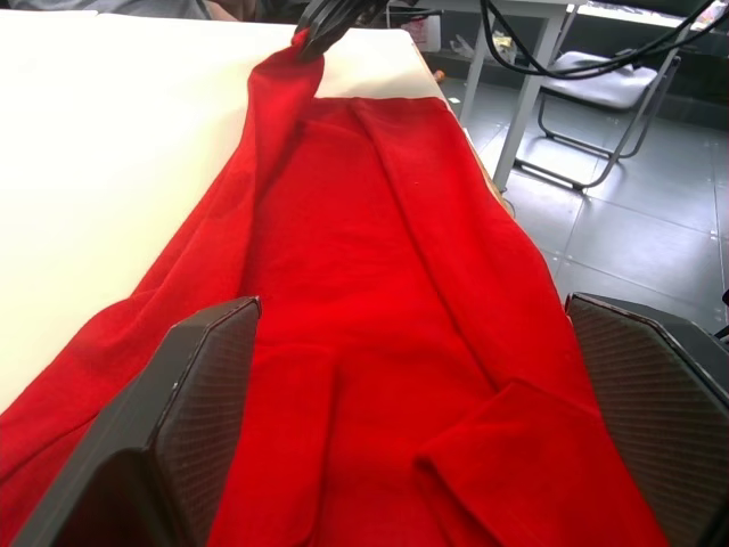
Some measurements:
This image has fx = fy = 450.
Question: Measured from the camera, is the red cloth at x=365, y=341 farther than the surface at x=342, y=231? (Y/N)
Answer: N

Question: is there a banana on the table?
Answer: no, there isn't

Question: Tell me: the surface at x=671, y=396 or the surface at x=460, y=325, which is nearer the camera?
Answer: That would be the surface at x=671, y=396.

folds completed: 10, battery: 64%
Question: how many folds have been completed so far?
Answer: 10 folds have been completed.

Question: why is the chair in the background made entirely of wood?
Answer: it isn't all wood, it has a metal frame.

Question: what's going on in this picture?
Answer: a big piece of red fabric is spread over a pale tabletop, with gripper fingers at the sides and a folding chair on a tiled floor in the background.

